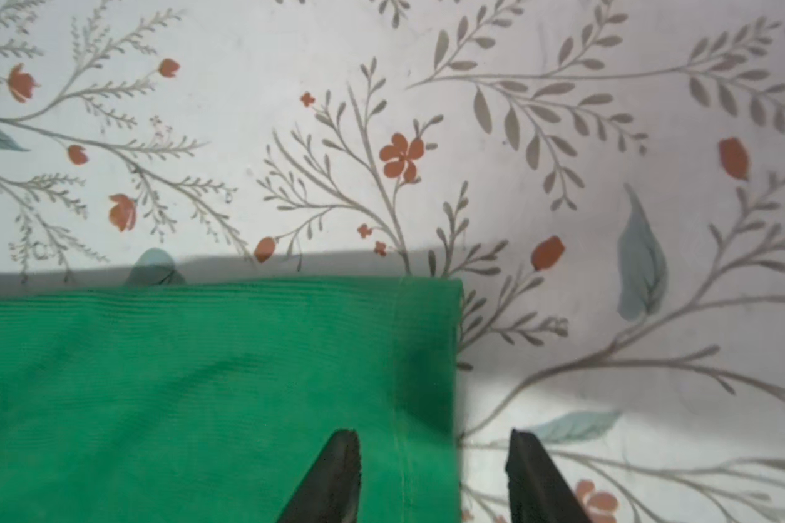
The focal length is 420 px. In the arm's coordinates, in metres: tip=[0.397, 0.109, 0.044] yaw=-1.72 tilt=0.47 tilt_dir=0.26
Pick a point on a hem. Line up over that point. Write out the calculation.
Hem: at (423, 372)
Going straight down, the gripper lands at: (447, 403)
Offset right in the image ~ -0.006 m
Offset up in the image ~ 0.008 m
Image right, in the arm's axes = (cos(yaw), sin(yaw)) = (cos(-1.72), sin(-1.72)) = (-0.149, -0.989)
Image up, in the arm's axes = (-sin(yaw), cos(yaw)) = (0.989, -0.149)
Move = offset right * image right + offset up * image up = -0.006 * (-0.149, -0.989) + 0.008 * (0.989, -0.149) = (0.009, 0.005) m
Goal = tip + move = (0.397, 0.109) + (0.009, 0.005) = (0.406, 0.114) m
Length of the move = sqrt(0.009**2 + 0.005**2) = 0.010 m
Lined up before the move (within 0.02 m)? 0.010 < 0.02, so yes
